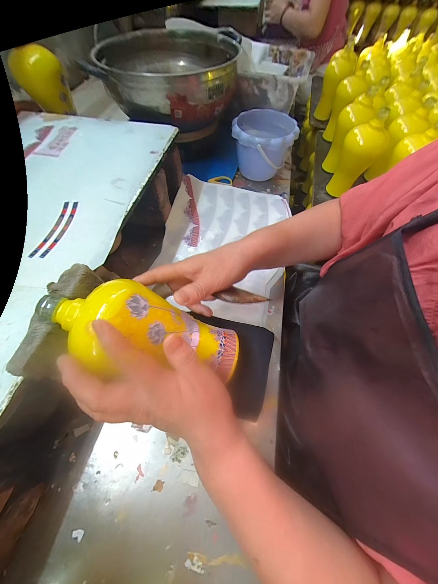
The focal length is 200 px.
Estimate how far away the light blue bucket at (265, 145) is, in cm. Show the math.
Edges: (264, 108), (264, 181)
Actual size ≈ 18.5 cm
Size in the image = 181 − 108 = 73 px
Depth = focal length × actual size ÷ size in the image = 200 × 18.5 ÷ 73 = 50.7 cm
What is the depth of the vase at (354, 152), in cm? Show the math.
Edges: (385, 108), (331, 196)
Actual size ≈ 28.3 cm
Size in the image = √((385 − 331)² + (196 − 108)²) = 103 px
Depth = focal length × actual size ÷ size in the image = 200 × 28.3 ÷ 103 = 55.0 cm
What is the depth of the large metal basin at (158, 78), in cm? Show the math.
Edges: (77, 64), (237, 64)
Actual size ≈ 39.1 cm
Size in the image = 237 − 77 = 160 px
Depth = focal length × actual size ÷ size in the image = 200 × 39.1 ÷ 160 = 48.9 cm
